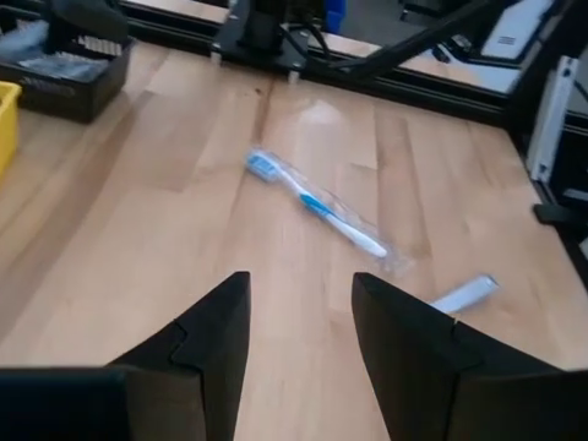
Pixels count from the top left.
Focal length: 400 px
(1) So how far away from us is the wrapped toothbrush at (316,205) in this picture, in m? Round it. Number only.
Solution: 0.36
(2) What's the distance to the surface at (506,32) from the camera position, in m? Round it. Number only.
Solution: 2.49
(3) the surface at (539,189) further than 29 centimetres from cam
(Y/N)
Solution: Y
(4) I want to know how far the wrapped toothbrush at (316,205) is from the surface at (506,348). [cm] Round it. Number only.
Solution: 30
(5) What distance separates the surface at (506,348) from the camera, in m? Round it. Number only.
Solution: 0.07
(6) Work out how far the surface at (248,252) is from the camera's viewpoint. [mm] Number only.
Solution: 320
